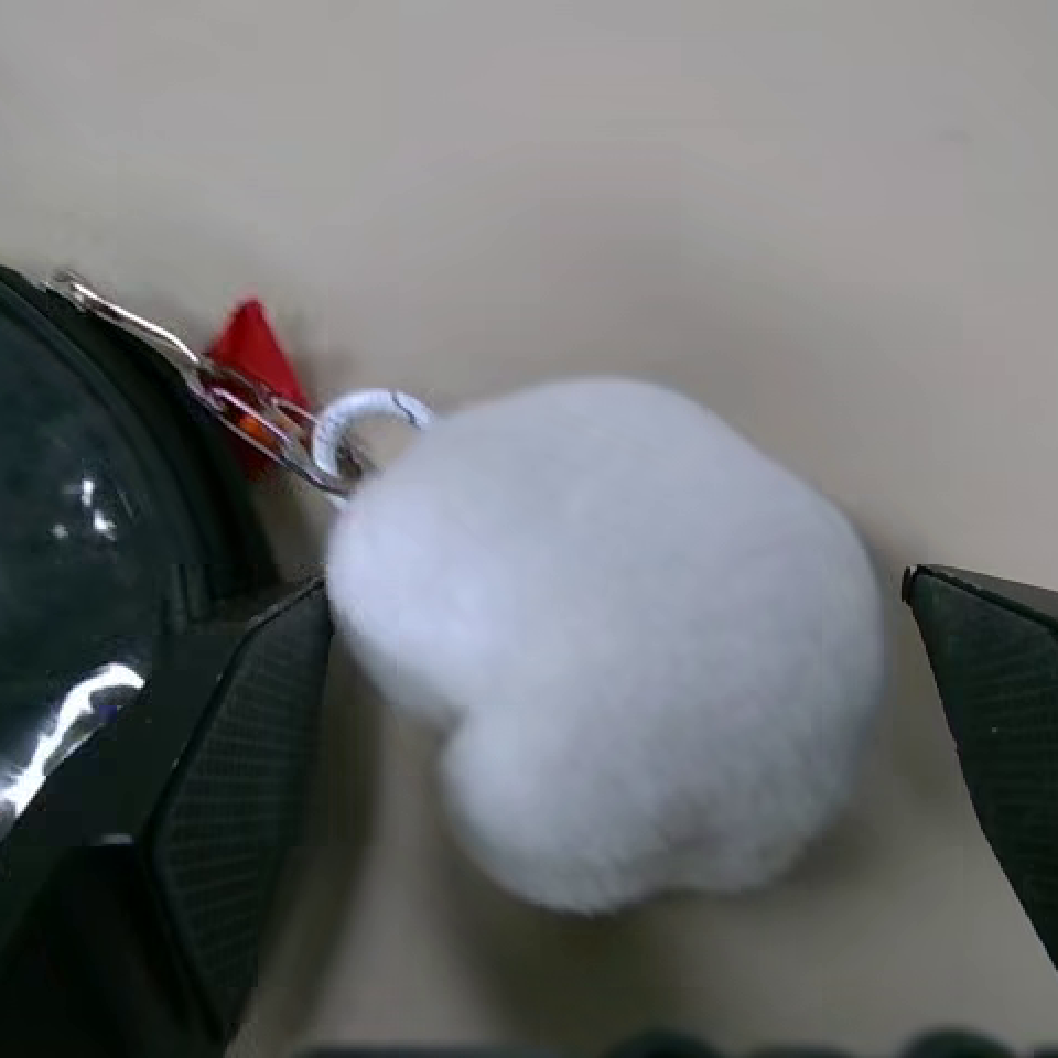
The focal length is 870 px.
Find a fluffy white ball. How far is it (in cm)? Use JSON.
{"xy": [631, 616], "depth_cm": 8.1}
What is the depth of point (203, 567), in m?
0.103
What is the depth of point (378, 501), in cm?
9.2
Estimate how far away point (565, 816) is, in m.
0.076
